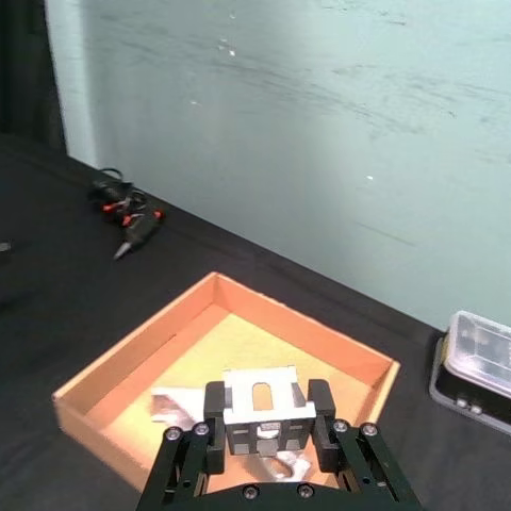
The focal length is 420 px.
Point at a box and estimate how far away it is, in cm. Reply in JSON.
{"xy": [220, 327], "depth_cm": 43.0}
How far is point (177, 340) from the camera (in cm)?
40.7
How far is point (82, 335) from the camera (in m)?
0.398
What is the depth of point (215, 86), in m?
0.832
